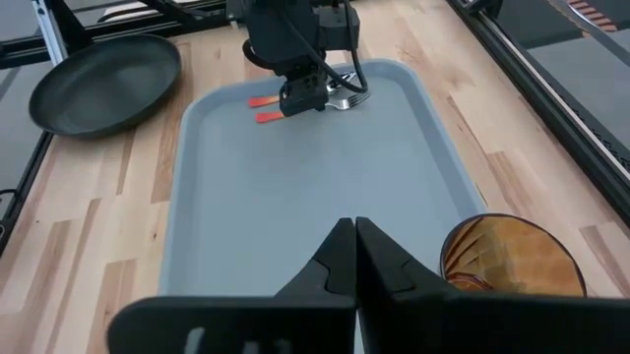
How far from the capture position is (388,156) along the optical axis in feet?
1.375

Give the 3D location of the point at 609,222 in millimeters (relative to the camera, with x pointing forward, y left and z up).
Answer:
(341, -311, -44)

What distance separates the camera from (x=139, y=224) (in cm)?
40.4

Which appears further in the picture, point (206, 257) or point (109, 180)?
point (109, 180)

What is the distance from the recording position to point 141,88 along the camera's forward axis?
0.553m

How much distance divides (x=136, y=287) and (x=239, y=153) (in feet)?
0.673

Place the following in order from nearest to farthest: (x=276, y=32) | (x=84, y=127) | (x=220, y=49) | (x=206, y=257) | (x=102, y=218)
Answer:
(x=276, y=32) → (x=206, y=257) → (x=102, y=218) → (x=84, y=127) → (x=220, y=49)

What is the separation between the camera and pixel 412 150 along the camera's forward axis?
42.0 cm

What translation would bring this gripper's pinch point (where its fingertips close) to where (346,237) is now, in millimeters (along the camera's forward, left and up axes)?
(-21, 3, 3)

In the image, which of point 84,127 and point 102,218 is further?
point 84,127

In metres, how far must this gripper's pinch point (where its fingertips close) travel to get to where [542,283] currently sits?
0.185

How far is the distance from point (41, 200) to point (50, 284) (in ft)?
0.460

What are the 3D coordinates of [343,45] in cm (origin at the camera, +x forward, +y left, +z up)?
(38.4, -2.9, 16.3)

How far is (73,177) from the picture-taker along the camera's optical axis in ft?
1.514

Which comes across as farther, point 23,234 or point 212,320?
point 23,234

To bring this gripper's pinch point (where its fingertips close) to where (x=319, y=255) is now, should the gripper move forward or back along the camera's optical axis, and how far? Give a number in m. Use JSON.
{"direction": "back", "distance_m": 0.031}

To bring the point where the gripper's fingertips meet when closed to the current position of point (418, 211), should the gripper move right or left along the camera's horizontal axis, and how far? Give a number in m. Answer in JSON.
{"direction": "right", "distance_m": 0.105}

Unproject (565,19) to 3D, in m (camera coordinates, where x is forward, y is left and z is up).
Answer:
(2.009, -1.553, 1.025)

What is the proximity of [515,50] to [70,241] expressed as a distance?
0.682 m

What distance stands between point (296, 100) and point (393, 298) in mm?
310

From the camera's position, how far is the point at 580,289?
20.9 cm

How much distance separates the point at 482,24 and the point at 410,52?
135 mm

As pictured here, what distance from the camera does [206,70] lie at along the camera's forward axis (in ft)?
1.877

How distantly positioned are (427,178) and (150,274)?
1.131 feet

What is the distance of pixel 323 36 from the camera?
0.369 metres

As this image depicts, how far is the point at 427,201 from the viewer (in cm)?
37.8

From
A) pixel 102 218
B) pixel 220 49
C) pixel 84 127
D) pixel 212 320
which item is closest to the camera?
pixel 212 320
